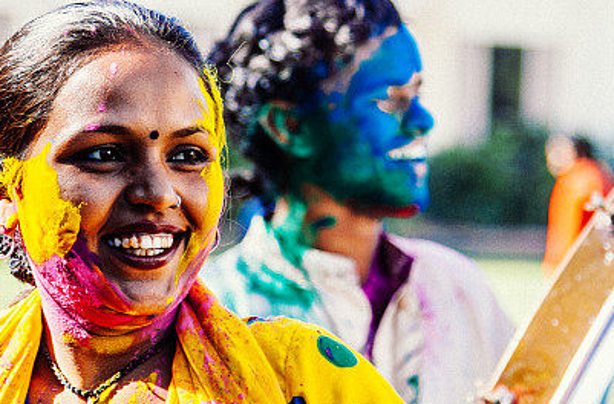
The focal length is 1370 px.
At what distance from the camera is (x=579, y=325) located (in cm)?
263

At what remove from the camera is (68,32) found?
1860 millimetres

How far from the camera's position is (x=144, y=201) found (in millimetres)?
1816

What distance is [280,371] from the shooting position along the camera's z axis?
5.93ft

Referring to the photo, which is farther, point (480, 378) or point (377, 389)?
point (480, 378)

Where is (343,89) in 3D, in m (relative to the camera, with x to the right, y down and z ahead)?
(0.09, -0.28, 3.39)

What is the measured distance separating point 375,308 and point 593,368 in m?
0.89

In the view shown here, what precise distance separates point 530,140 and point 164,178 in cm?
1752

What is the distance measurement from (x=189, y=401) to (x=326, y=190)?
5.43 feet

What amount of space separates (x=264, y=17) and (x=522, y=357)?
1.35 meters

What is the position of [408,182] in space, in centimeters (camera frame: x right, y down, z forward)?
(25, -5, 340)

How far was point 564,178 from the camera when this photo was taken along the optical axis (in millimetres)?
8734

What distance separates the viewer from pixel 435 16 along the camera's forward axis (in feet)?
63.1

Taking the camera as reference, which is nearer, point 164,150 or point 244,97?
point 164,150

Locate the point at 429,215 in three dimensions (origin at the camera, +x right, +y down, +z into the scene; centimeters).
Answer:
(164, 17, 1837)

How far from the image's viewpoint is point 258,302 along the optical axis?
3.21 metres

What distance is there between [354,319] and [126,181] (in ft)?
5.06

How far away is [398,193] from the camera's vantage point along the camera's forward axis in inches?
133

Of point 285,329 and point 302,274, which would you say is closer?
point 285,329

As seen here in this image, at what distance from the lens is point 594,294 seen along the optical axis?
8.72 feet

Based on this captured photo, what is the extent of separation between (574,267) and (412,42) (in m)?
0.96
